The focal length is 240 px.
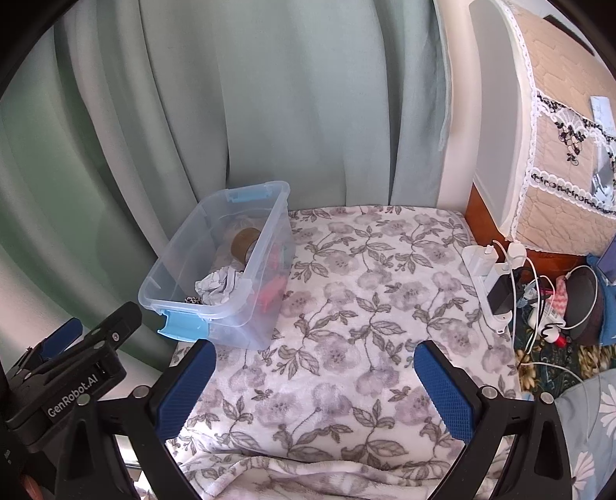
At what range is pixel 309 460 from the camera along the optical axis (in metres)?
0.231

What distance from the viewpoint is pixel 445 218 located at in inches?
19.41

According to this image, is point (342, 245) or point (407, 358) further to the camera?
point (342, 245)

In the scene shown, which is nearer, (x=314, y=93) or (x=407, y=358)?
(x=407, y=358)

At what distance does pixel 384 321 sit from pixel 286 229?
0.241 m

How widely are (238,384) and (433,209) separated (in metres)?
0.565

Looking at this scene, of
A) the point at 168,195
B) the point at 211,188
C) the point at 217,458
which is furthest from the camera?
the point at 211,188

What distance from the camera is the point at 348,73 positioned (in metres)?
0.313

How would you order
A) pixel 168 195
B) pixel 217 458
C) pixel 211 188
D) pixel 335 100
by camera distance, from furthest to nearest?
pixel 211 188, pixel 168 195, pixel 335 100, pixel 217 458

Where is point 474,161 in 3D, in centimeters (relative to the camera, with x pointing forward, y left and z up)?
(41.4, -37.0, 21.1)

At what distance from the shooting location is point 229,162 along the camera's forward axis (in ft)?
1.570

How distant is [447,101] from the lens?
0.934 feet

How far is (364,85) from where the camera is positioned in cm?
32.4

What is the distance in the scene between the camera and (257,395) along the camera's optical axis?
31.6cm

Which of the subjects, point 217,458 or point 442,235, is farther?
point 442,235

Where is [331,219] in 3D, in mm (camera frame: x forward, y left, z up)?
(567, -55, 74)

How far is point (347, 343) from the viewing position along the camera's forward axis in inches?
13.82

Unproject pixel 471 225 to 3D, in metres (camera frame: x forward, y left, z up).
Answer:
(0.458, -0.379, 0.066)

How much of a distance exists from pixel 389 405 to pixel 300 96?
52.5 centimetres

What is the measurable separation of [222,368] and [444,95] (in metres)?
0.627

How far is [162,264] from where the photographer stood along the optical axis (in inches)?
13.69

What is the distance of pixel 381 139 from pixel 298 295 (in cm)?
33.9

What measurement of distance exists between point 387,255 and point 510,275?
0.244m
